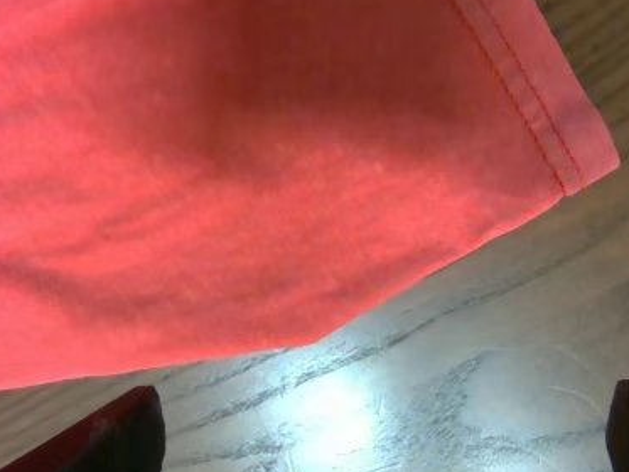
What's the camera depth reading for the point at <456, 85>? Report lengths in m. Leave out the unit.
0.149
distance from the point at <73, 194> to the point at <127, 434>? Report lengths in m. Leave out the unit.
0.101
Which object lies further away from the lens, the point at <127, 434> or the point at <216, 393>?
point at <216, 393>
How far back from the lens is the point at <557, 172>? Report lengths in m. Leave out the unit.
0.151
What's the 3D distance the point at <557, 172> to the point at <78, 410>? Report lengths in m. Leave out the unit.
0.168
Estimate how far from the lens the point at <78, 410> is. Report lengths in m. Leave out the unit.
0.187
